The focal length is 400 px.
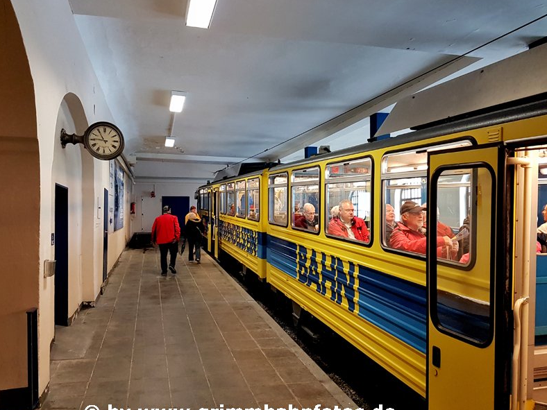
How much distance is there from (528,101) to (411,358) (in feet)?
6.24

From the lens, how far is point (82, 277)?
19.3 feet

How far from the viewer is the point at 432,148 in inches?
112

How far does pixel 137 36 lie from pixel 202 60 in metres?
0.99

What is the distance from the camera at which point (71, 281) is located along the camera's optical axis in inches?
207

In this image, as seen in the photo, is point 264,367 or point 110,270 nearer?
point 264,367

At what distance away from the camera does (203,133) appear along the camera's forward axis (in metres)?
10.9

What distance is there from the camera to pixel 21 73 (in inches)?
103

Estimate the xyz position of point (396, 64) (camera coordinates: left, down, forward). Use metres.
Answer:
(-1.74, -1.98, 5.57)

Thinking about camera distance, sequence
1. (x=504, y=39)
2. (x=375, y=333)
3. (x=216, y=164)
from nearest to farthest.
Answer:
(x=375, y=333)
(x=504, y=39)
(x=216, y=164)

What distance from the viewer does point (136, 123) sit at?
31.8 ft

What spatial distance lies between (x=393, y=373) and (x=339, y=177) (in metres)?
1.94

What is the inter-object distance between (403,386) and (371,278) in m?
0.87

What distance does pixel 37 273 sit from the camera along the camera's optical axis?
9.68 feet

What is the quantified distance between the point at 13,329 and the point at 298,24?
360 centimetres

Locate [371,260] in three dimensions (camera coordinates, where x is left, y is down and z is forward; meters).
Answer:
(-0.87, 0.49, 3.50)

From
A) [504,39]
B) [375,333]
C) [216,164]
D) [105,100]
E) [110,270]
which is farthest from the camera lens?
[216,164]

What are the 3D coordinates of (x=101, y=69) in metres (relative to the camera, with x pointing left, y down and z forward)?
(2.52, -1.99, 5.76)

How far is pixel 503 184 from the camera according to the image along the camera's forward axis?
6.65 feet

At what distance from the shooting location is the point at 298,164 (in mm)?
5305

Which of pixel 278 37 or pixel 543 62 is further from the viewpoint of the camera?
pixel 278 37

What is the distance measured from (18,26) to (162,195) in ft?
59.2

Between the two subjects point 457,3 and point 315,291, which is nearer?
point 457,3
